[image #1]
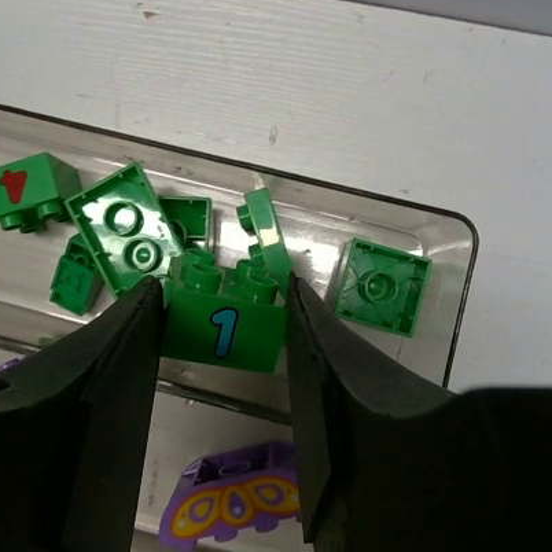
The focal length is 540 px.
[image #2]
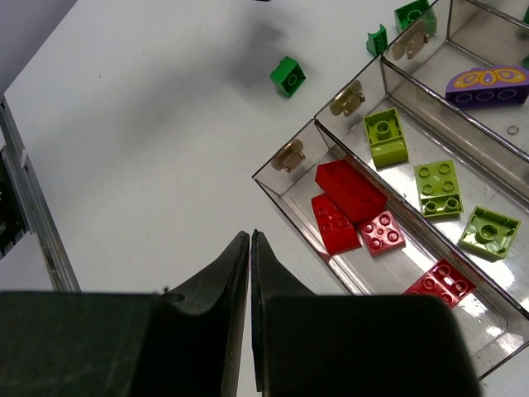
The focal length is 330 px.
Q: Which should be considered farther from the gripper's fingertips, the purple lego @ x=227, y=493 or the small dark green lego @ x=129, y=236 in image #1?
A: The purple lego
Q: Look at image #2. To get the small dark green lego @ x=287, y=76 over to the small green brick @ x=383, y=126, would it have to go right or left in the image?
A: Right
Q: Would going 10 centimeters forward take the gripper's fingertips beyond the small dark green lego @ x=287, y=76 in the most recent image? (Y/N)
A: N
